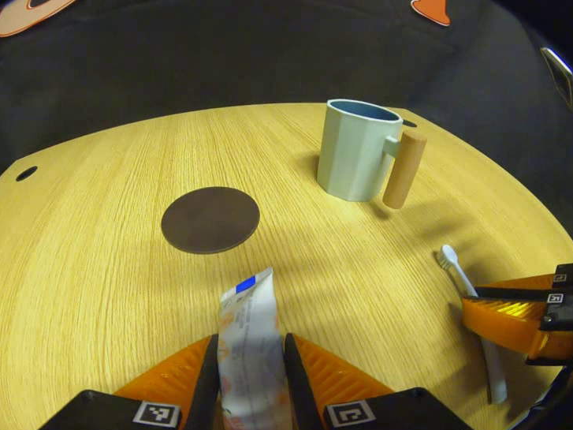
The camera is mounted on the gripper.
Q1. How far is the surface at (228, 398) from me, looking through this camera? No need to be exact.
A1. 9cm

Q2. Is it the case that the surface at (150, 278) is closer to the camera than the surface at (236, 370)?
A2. no

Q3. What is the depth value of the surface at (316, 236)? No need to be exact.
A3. 22cm

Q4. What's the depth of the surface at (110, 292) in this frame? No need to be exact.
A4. 15cm

